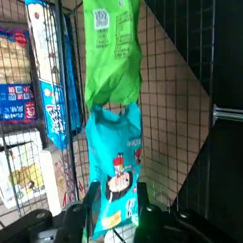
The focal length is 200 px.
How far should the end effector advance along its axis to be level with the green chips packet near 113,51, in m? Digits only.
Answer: 0.018
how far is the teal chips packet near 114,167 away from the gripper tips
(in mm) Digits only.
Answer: 21
